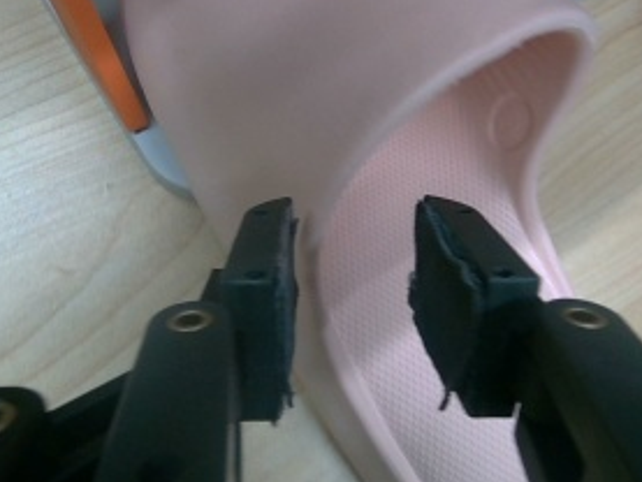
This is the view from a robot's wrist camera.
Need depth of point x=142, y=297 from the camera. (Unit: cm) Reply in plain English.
In camera coordinates, point x=142, y=297 has a depth of 16.5cm.
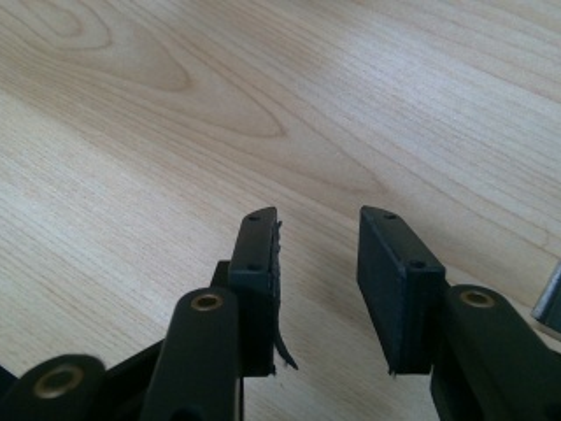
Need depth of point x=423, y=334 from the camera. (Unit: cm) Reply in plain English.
In camera coordinates, point x=423, y=334 has a depth of 7.4cm.
